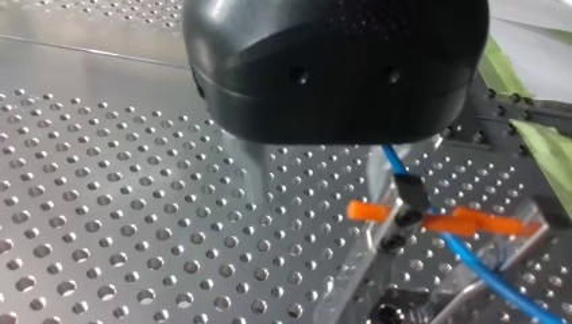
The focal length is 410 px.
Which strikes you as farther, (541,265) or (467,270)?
(541,265)

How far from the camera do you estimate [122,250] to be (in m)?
0.234

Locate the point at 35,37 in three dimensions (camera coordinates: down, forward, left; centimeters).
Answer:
(-12.0, 35.7, 22.2)

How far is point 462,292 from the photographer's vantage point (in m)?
0.089

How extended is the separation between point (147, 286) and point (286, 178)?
4.73 inches

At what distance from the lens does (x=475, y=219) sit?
74 millimetres

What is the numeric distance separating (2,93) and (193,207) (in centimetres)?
17.4

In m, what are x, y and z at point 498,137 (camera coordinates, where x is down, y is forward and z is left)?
(-0.035, 0.387, -0.195)

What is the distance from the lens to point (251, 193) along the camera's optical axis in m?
0.280

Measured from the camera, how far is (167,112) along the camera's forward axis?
322 millimetres

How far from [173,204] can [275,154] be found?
0.088 meters

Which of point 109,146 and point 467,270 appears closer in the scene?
point 467,270

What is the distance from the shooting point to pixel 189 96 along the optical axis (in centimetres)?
34.1

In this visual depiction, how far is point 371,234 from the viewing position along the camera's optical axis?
0.246 feet

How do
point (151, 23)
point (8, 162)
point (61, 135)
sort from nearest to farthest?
point (8, 162)
point (61, 135)
point (151, 23)

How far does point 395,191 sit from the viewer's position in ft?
0.217

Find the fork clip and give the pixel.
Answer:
(409, 203)

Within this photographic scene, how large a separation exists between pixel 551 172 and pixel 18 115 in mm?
429
